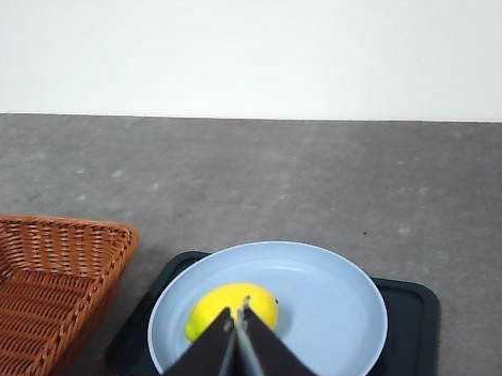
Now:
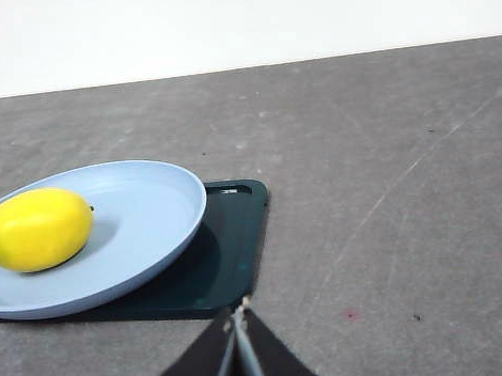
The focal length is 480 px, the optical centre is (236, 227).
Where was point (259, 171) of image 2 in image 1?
[425, 270]
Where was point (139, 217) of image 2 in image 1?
[312, 309]
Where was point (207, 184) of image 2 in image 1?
[375, 279]
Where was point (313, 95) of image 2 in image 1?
[478, 175]
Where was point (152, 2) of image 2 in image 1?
[319, 51]
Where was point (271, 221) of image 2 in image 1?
[443, 341]
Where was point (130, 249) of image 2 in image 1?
[308, 347]
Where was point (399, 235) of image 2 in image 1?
out of view
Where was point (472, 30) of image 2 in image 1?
out of view
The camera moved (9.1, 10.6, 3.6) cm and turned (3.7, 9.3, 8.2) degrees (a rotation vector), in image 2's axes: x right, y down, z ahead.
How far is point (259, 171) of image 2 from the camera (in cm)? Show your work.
Match in image 1: (425, 270)
Lens distortion: small
Corrected for the turn = (425, 270) rotated by (-3.7, -9.3, -8.2) degrees = (347, 278)
Disparity in y = 278 - 171 = 107 px
Pixels from centre = 278 - 227 = 51 px
Depth = (focal length × move down - pixels from centre × move ahead) / disparity = (480 × 10.6 - 51 × 3.6) / 107 = (5088 - 183.6) / 107 = 4904.4 / 107 = 45.8 cm
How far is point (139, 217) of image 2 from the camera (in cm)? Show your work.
Match in image 1: (312, 309)
Lens distortion: small
Corrected for the turn = (312, 309) rotated by (-3.7, -9.3, -8.2) degrees = (247, 334)
Disparity in y = 334 - 217 = 117 px
Pixels from centre = 334 - 227 = 107 px
Depth = (focal length × move down - pixels from centre × move ahead) / disparity = (480 × 10.6 - 107 × 3.6) / 117 = (5088 - 385.2) / 117 = 4702.8 / 117 = 40.2 cm
